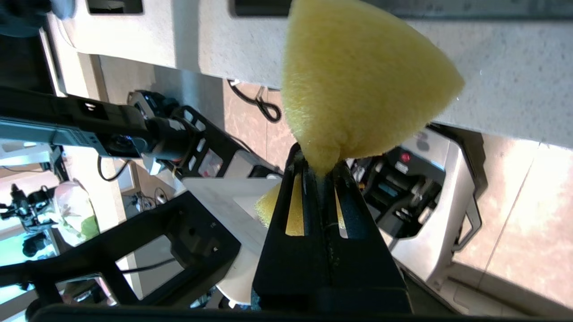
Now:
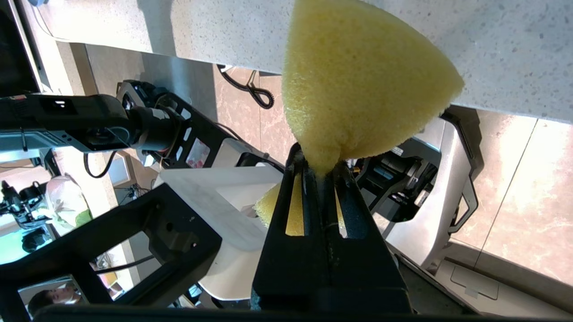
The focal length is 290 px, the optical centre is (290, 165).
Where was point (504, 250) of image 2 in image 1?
[508, 271]
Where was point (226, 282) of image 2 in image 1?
[242, 286]
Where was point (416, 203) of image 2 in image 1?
[420, 220]
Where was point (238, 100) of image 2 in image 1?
[246, 113]
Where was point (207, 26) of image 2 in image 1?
[228, 45]
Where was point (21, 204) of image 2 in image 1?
[28, 208]
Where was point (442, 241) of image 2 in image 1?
[445, 260]
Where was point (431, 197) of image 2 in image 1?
[435, 215]
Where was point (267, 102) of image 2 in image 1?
[274, 116]
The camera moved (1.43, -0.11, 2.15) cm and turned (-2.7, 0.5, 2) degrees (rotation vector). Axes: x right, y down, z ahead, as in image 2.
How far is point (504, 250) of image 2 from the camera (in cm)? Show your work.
Match in image 1: (508, 271)
Lens distortion: small
Without the rotation = (508, 271) rotated by (2.7, -0.5, -2) degrees = (504, 248)
Parallax in y = 248 − 250 = -2 px, too small to triangulate
Depth by eye ≈ 117.8 cm
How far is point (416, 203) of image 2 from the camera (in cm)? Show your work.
Match in image 1: (420, 220)
Lens distortion: small
Without the rotation = (420, 220) rotated by (2.7, -0.5, -2) degrees = (418, 201)
Parallax in x = 418 − 416 = 2 px, too small to triangulate
Depth by eye ≈ 114.0 cm
